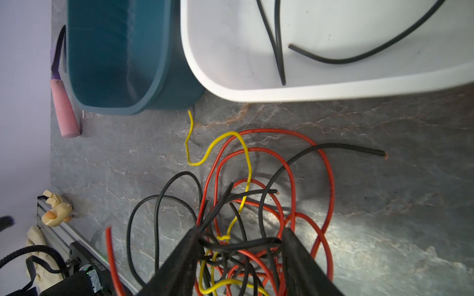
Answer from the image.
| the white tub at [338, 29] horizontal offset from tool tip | right 74 millimeters |
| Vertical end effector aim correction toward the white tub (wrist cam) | up |
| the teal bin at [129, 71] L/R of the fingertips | left |
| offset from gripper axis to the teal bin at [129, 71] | left 150 millimeters; up 66 millimeters |
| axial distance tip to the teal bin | 186 millimeters |
